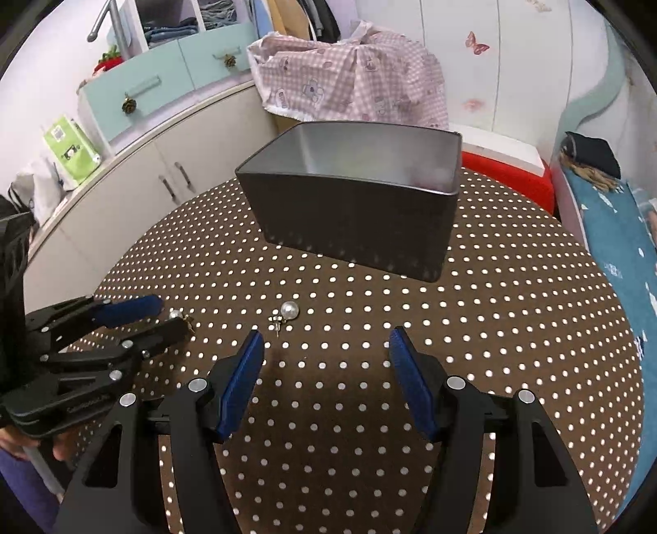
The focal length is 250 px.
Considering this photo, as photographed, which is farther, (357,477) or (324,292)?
(324,292)

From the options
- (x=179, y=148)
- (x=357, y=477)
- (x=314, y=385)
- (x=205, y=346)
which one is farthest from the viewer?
(x=179, y=148)

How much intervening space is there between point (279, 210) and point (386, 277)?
3.41 inches

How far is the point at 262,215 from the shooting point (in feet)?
0.61

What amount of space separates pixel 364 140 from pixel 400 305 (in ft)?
0.46

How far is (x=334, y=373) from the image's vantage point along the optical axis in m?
0.13

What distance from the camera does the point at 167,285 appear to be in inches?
7.95

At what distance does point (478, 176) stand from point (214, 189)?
319 millimetres

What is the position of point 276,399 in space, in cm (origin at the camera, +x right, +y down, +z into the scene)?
(-2.7, 7.0, 12.9)

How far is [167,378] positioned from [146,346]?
0.123 feet

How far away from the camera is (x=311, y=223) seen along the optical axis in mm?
167

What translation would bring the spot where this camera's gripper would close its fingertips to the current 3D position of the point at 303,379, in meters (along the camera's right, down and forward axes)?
(-0.012, 0.023, 0.004)

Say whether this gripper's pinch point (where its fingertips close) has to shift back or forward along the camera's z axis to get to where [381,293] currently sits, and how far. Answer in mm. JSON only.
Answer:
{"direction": "forward", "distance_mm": 31}

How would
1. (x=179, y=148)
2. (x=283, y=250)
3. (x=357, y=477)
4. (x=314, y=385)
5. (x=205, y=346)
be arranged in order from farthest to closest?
(x=179, y=148)
(x=283, y=250)
(x=205, y=346)
(x=314, y=385)
(x=357, y=477)

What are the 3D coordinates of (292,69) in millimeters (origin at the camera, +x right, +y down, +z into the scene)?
(-107, -703, 659)

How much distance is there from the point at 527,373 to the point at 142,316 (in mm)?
275

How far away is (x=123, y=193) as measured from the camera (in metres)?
0.56

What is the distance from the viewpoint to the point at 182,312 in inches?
7.02

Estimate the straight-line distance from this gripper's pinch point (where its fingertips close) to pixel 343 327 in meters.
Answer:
0.02

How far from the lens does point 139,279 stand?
21.7 cm

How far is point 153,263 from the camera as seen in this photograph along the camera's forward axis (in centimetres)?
22.8

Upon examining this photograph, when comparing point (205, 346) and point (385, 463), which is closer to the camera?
point (385, 463)

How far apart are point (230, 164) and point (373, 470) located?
98.9 centimetres

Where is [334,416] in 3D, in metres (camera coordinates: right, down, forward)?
(0.006, 0.074, 0.118)

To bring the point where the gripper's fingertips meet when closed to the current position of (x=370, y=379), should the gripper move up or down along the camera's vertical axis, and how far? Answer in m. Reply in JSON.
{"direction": "down", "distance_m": 0.020}

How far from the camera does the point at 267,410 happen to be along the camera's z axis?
12.5 centimetres

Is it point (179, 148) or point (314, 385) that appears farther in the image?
point (179, 148)
